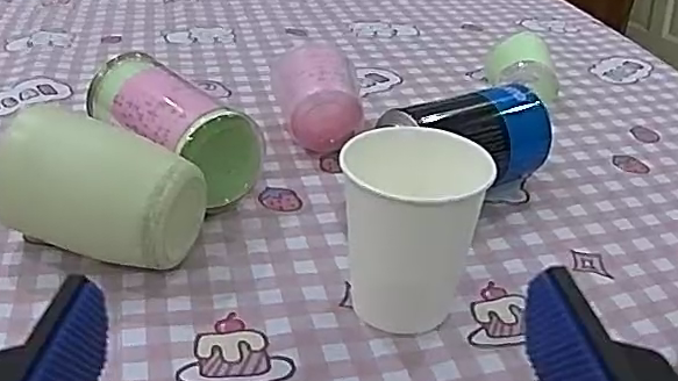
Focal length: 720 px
Would it be incorrect to say the white paper cup near <451, 172> sits farther from the lens than the pink cup near <315, 83>?

yes

If I nudge the pale green cup near <76, 182> closer to the white paper cup near <451, 172>, which way does it travel in the photo, left or right?

right

After turning the image 90 degrees counterclockwise, is the pale green cup near <76, 182> below or above the white paper cup near <451, 172>?

below

Which statement about distance from the camera is false: the white paper cup near <451, 172> is nearer or the pink cup near <315, 83> is nearer?

the pink cup is nearer

